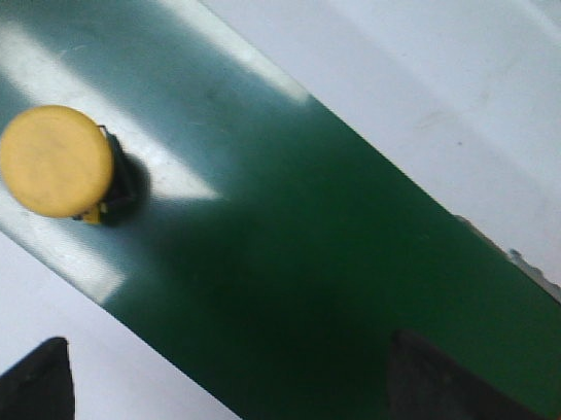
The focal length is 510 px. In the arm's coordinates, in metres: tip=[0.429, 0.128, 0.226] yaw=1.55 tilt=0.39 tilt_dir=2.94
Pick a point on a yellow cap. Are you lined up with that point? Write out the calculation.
Yellow cap: at (54, 151)
Spot straight below the gripper: (219, 306)
Error right in the image ~ -0.057 m
Error up in the image ~ 0.063 m
Image right, in the arm's axes = (cos(yaw), sin(yaw)) = (cos(1.55), sin(1.55)) = (0.021, 1.000)
Image up, in the arm's axes = (-sin(yaw), cos(yaw)) = (-1.000, 0.021)
Move = error right * image right + error up * image up = -0.057 * (0.021, 1.000) + 0.063 * (-1.000, 0.021) = (-0.064, -0.056) m
Target = tip + move = (0.429, 0.128) + (-0.064, -0.056) = (0.365, 0.072) m
Length of the move = sqrt((-0.064)**2 + (-0.056)**2) = 0.085 m
Lined up (within 0.02 m)? 0.085 >= 0.02, so no
